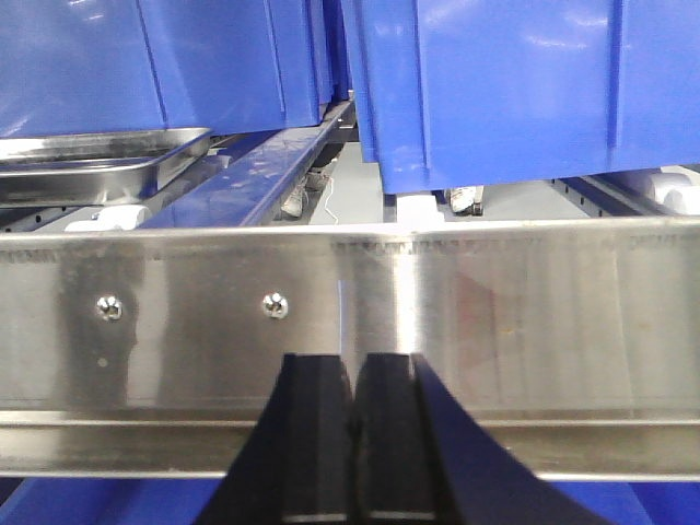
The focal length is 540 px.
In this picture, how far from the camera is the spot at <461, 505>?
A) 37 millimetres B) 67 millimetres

B

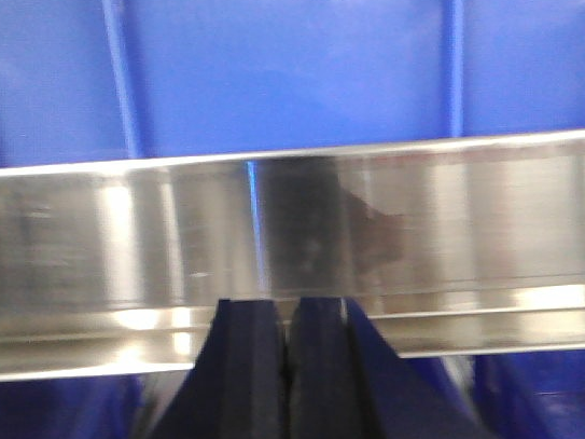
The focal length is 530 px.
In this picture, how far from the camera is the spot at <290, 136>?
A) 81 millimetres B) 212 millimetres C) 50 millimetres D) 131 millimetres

B

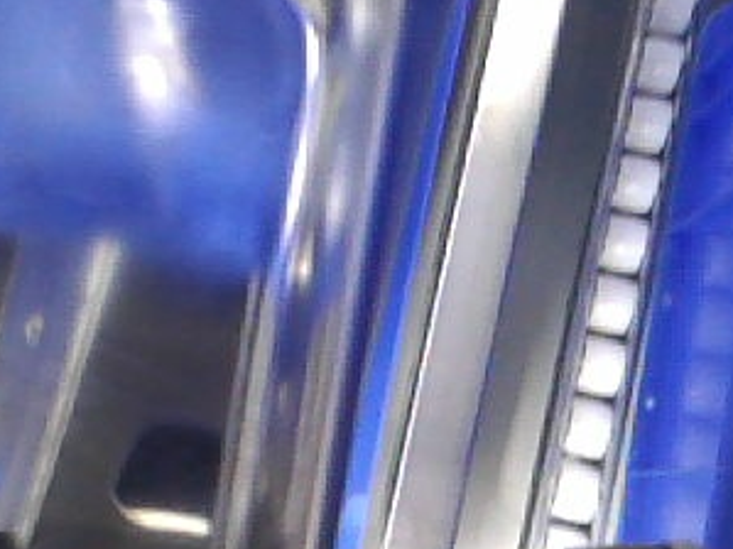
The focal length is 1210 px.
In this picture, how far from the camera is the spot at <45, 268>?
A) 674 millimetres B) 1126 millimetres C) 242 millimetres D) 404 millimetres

C

